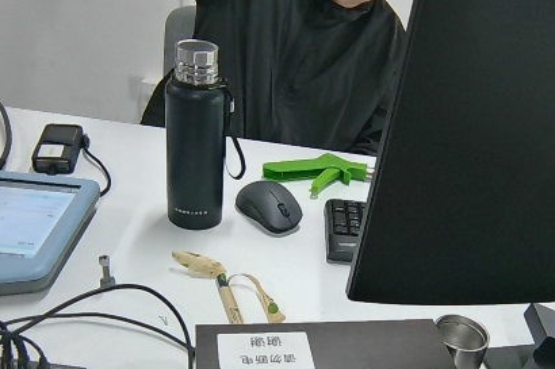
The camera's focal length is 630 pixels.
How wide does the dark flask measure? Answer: Looks like 2.7 in.
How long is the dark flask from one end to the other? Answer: It's about 9.0 in long.
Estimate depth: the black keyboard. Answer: Approximately 33.3 in.
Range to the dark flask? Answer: Approximately 27.9 in.
